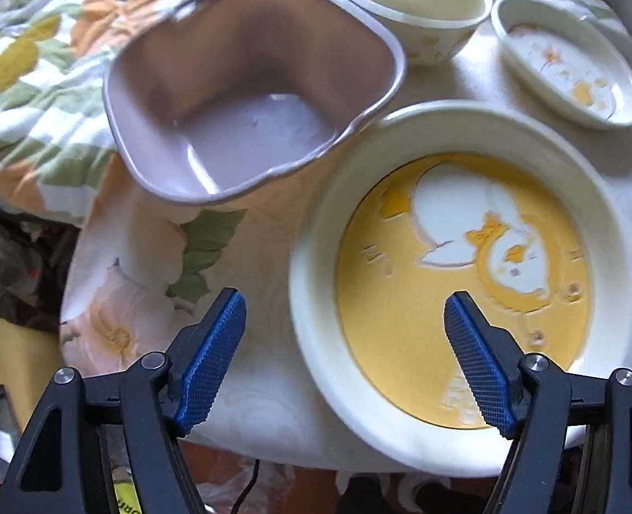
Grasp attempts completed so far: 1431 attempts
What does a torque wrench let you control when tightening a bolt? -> The tightening torque applied
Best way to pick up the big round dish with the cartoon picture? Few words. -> Grip the rim, keep it level
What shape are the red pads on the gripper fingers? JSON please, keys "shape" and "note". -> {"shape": "flat, elongated", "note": "the pads are blue, not red"}
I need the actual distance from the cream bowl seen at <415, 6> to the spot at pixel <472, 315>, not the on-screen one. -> Estimated: 10.0 inches.
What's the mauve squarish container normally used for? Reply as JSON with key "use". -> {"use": "holding or serving food"}
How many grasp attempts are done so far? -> 1431 grasp attempts have been completed so far.
